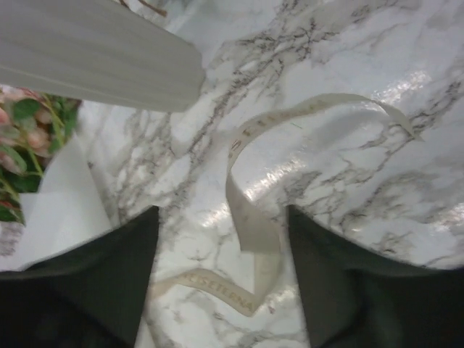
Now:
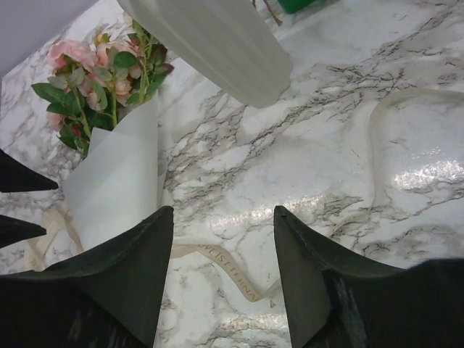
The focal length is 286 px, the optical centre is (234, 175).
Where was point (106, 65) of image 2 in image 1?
[7, 121]
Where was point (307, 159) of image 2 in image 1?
[251, 149]
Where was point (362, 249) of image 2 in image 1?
[339, 224]
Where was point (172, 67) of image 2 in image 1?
[80, 99]
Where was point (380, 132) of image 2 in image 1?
[314, 94]
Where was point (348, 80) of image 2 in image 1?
[262, 49]
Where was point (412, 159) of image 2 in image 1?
[355, 112]
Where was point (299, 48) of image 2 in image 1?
[200, 33]
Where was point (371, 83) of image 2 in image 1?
[286, 45]
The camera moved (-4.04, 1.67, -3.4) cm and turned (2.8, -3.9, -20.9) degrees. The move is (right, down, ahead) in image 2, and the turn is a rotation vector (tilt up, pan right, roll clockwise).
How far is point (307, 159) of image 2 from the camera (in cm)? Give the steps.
In image 1: (251, 149)
Lens distortion: small
Without the rotation = (251, 149) rotated by (-2.8, 3.9, 20.9) degrees = (276, 174)
Disparity in x = 276 - 307 = -31 px
Pixels from centre = 276 - 234 = 42 px
Depth = (focal length * move right - pixels from centre * move ahead) / disparity = (286 * (-4.04) - 42 * (-3.4)) / (-31) = (-1155.44 - (-142.8)) / (-31) = -1012.64 / (-31) = 32.7 cm
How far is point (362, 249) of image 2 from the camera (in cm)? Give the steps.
In image 1: (339, 224)
Lens distortion: small
Without the rotation = (339, 224) rotated by (-2.8, 3.9, 20.9) degrees = (335, 279)
Disparity in y = 279 - 249 = 30 px
Pixels from centre = 279 - 175 = 104 px
Depth = (focal length * move down - pixels from centre * move ahead) / disparity = (286 * 1.67 - 104 * (-3.4)) / 30 = (477.62 - (-353.6)) / 30 = 831.22 / 30 = 27.7 cm
